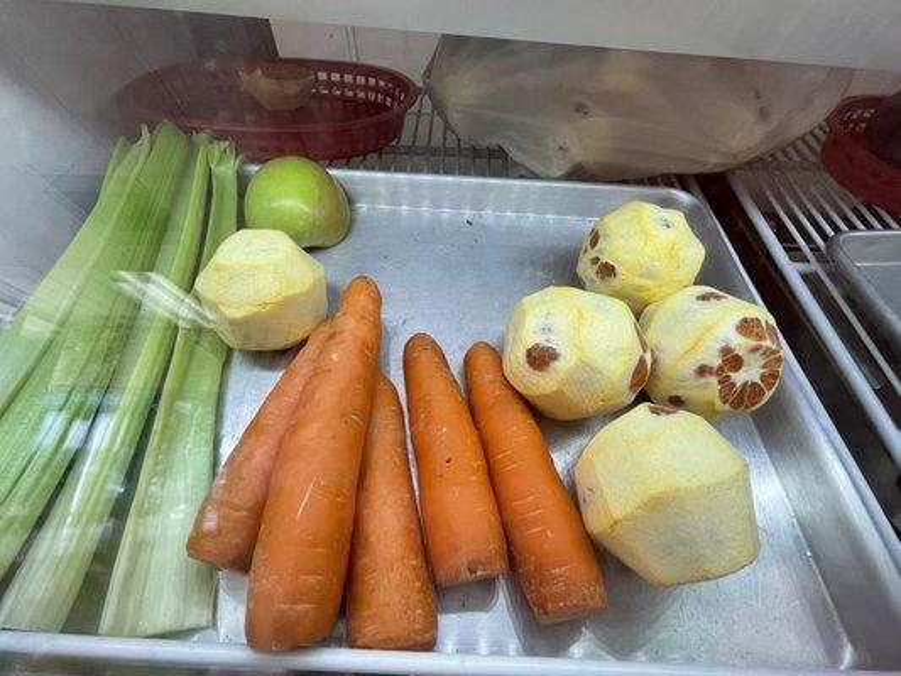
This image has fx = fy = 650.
Which one's longer overall, the green apple at pixel 298,201 or the white plastic bag? Answer: the white plastic bag
What's the biggest dimension of the red plastic basket at pixel 274,134? Answer: 228 mm
Quick one: is the carrot at pixel 316,487 under 58 mm wide? Return a boolean. Answer: true
Could you estimate how far the red plastic basket at pixel 274,134 is from the camera? Answer: 509 mm
Is the celery bunch at pixel 174,468 or is the green apple at pixel 298,201 the farther one from the camera? Answer: the green apple
